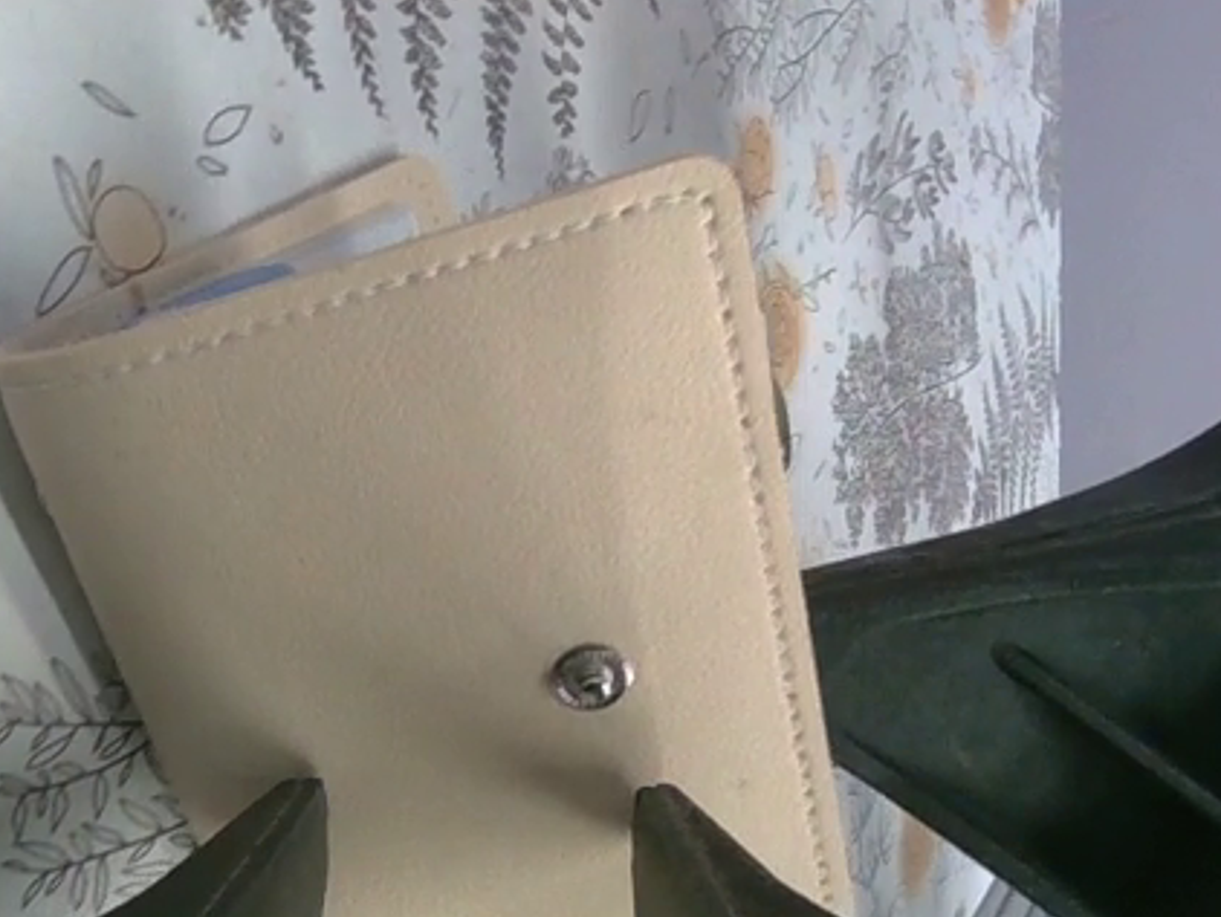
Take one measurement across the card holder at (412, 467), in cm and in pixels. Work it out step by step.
Actual size ≈ 7.5 cm
Opposite edges: (144, 718), (795, 553)
Size in pixels = √((795 − 144)² + (718 − 553)²) = 672 px
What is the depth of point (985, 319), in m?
0.454
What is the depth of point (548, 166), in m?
0.212
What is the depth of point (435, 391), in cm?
12.3
